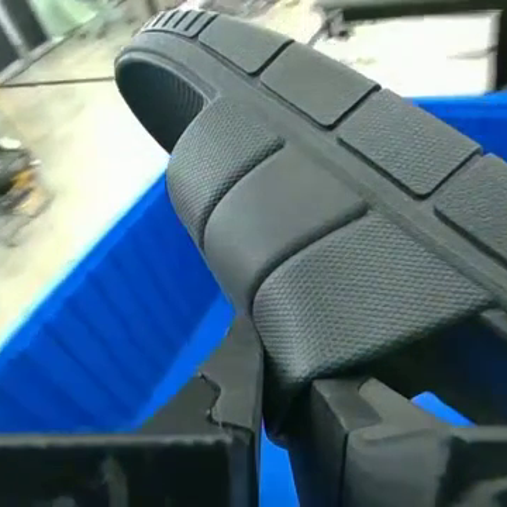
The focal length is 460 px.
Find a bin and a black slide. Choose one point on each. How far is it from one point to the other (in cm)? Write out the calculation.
Bin: pixel (119, 333), depth ≈ 47.8 cm
Black slide: pixel (395, 252), depth ≈ 7.9 cm
Offset in the image plane ≈ 16.2 cm
Depth offset = 47.8 - 7.9 = 39.9 cm
Total distance = √(offset in the image plane² + depth offset²) = √(16.2² + 39.9²) = 43.1 cm
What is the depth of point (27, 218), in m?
2.693
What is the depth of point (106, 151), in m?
2.982
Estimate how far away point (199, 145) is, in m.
0.107
